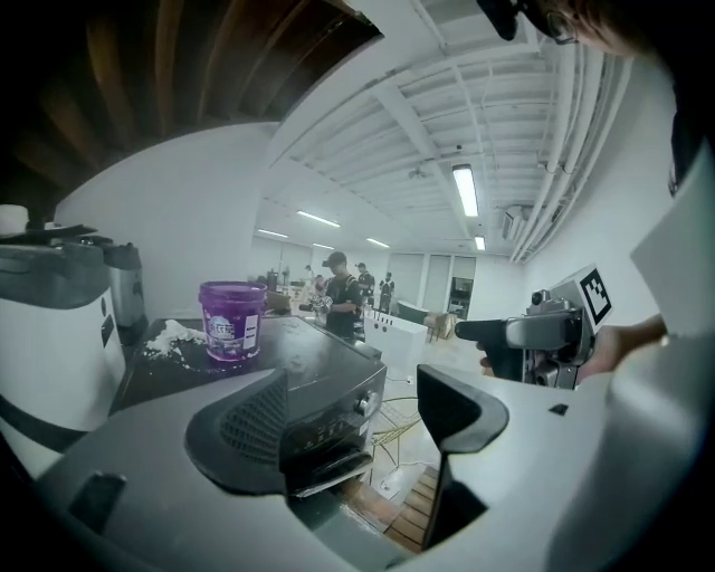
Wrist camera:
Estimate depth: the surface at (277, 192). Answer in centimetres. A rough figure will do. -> Maybe 301 centimetres.
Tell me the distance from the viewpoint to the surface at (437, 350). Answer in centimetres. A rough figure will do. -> Depth: 347 centimetres.
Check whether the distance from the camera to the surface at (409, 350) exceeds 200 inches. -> nope
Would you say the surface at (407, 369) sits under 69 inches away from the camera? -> nope
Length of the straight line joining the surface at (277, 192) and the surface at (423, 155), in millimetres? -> 2829 millimetres or so.
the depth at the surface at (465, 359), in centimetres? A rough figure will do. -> It's about 302 centimetres away.
